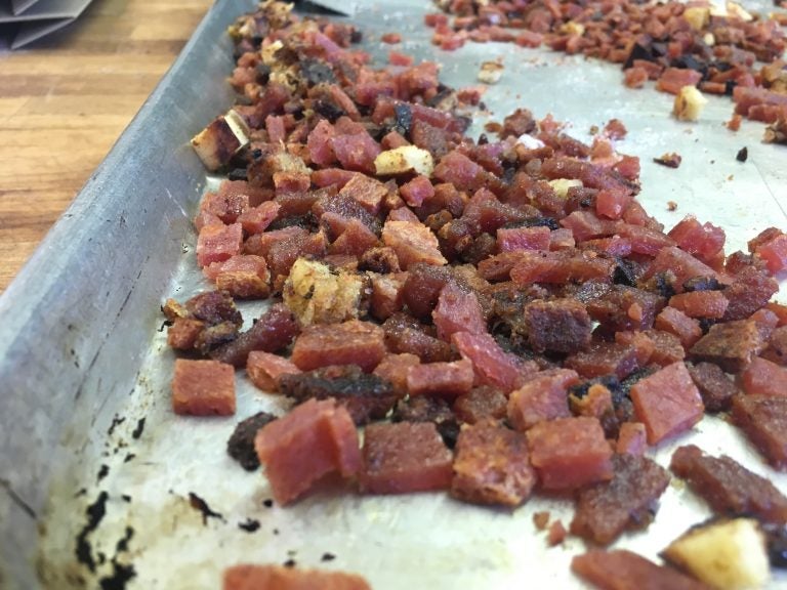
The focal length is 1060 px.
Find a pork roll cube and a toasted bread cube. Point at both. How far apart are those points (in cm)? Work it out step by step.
Pork roll cube: at (307, 448), depth: about 13.8 cm
Toasted bread cube: at (723, 554), depth: about 12.9 cm
Gap across the image: about 5.3 cm
Depth gap = 13.8 - 12.9 = 0.9 cm
Straight-line distance = sqrt(gap across the image^2 + depth gap^2) = sqrt(5.3^2 + 0.9^2) = 5.4 cm
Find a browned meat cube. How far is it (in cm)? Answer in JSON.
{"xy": [629, 573], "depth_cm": 13.0}
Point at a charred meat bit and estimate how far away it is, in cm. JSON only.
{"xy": [343, 390], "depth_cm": 14.7}
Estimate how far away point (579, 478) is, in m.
0.140
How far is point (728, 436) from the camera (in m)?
0.153
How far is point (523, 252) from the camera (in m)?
0.175
